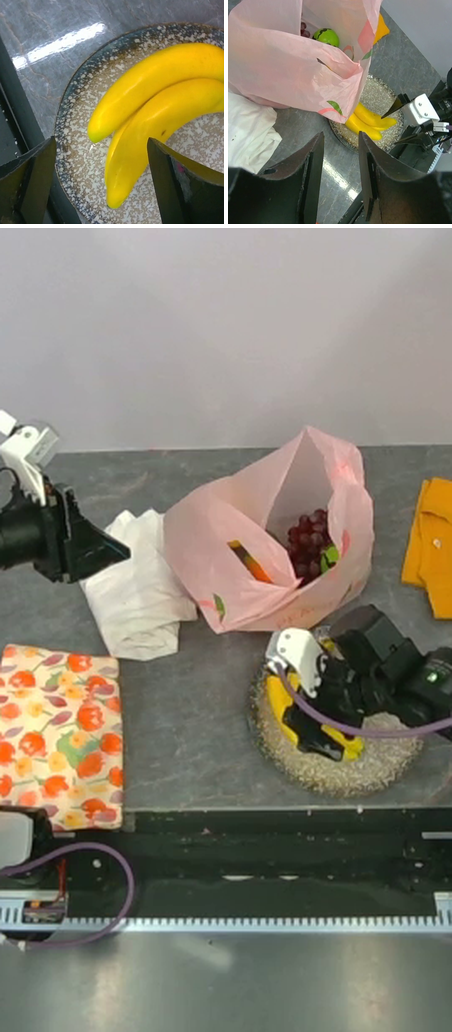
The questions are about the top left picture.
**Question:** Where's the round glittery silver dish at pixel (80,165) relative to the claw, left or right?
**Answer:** Left.

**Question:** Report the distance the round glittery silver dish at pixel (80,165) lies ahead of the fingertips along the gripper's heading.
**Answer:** 3.2cm.

